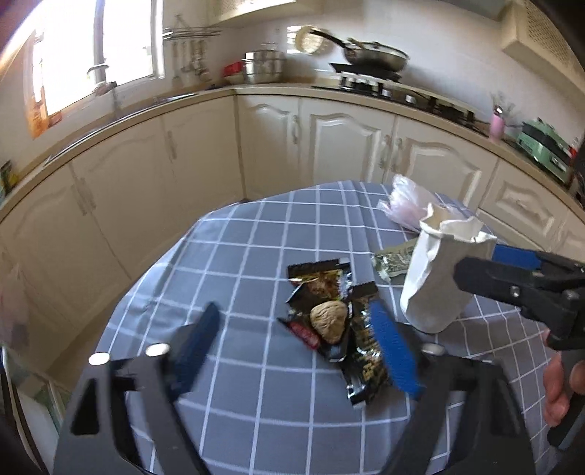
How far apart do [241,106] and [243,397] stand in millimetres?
1228

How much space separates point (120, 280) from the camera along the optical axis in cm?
83.6

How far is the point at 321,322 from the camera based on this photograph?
0.140m

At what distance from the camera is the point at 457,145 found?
1.863 feet

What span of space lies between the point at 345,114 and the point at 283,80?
88.5 cm

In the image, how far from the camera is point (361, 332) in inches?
5.76

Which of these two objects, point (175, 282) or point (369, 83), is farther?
point (369, 83)

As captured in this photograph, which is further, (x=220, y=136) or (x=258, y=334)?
(x=220, y=136)

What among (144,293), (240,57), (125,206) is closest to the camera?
(144,293)

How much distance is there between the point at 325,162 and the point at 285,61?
3.012ft

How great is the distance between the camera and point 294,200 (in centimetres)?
28.2

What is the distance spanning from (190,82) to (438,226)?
1737 millimetres

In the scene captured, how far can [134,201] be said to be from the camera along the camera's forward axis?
2.562ft

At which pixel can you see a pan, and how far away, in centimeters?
(373, 59), 69.5 centimeters

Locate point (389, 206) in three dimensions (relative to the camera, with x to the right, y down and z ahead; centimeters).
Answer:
(10.9, -4.3, 23.8)

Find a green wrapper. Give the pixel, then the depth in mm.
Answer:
(395, 261), 196 mm

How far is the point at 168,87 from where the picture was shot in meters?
1.055

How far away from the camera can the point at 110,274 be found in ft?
2.552

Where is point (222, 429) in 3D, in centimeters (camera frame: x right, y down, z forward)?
(-4.5, 11.9, 10.2)
